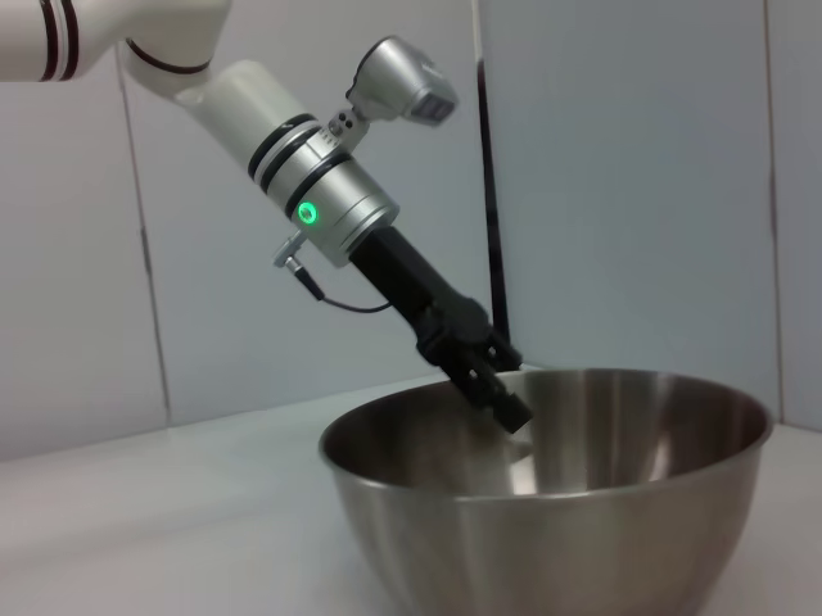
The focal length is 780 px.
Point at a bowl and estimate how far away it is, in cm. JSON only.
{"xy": [606, 510], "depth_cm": 28.4}
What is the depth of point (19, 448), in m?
0.751
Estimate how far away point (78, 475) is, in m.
0.686
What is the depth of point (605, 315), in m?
0.808
